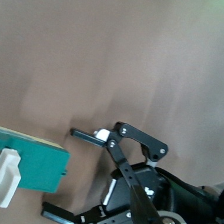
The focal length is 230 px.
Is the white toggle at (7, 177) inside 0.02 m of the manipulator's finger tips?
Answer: No.
